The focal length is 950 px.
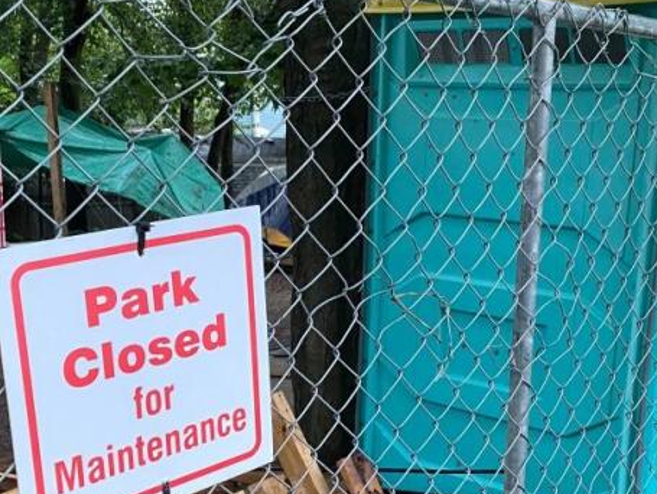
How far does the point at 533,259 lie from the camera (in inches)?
72.2

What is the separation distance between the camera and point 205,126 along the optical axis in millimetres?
21477

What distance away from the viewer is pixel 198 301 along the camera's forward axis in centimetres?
146

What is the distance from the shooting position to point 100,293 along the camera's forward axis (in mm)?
1339

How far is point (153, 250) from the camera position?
1392 mm

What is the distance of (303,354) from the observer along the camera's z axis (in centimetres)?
414

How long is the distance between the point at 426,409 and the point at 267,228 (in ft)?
33.8

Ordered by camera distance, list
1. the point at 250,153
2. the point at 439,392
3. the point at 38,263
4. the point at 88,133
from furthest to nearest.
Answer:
1. the point at 88,133
2. the point at 439,392
3. the point at 250,153
4. the point at 38,263

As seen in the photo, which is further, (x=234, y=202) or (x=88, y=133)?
(x=88, y=133)

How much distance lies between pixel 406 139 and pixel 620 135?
88 cm

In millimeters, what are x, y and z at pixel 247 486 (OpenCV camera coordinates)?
(-220, 650, 2556)

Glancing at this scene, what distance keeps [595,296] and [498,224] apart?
42 centimetres

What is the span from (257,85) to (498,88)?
1937mm

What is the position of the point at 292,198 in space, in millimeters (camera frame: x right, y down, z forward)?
(-135, -181, 3699)

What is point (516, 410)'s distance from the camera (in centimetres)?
187

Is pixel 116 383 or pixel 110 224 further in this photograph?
pixel 110 224

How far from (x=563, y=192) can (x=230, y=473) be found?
202 cm

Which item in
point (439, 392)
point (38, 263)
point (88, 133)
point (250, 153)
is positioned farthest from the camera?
point (88, 133)

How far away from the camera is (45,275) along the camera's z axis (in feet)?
4.18

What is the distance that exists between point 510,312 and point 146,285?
219 cm

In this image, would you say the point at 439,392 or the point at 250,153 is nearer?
the point at 250,153

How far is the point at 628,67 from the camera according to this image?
3045mm

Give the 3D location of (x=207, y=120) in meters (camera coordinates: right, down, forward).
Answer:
(-2.77, -2.88, 22.61)
